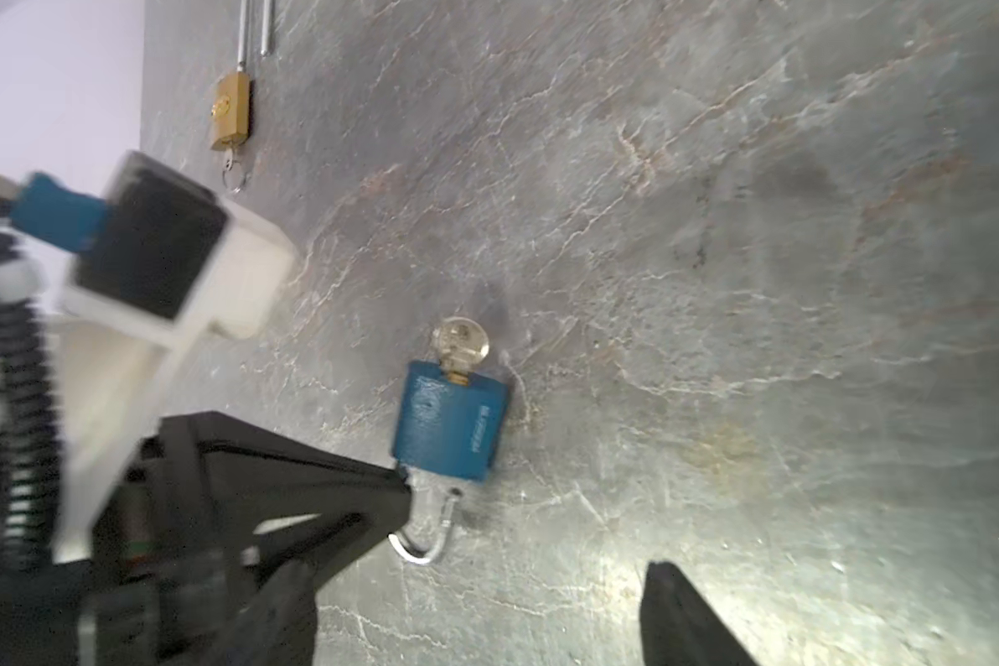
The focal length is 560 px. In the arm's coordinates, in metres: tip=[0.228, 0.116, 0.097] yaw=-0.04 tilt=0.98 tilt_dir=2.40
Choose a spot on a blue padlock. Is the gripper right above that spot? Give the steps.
Blue padlock: at (453, 405)
Spot straight below the gripper: (716, 495)
Error right in the picture ≈ -0.085 m
Error up in the picture ≈ 0.017 m
Picture right, in the arm's axes = (cos(yaw), sin(yaw)) = (cos(-0.04), sin(-0.04)) = (0.999, -0.040)
Picture up, in the arm's axes = (-sin(yaw), cos(yaw)) = (0.040, 0.999)
Move = error right × picture right + error up × picture up = -0.085 × (0.999, -0.040) + 0.017 × (0.040, 0.999) = (-0.084, 0.020) m
Target = tip + move = (0.228, 0.116) + (-0.084, 0.020) = (0.144, 0.136) m
Length of the move = √((-0.084)² + 0.020²) = 0.086 m
Lined up (within 0.02 m)? 0.086 ≥ 0.02, so no
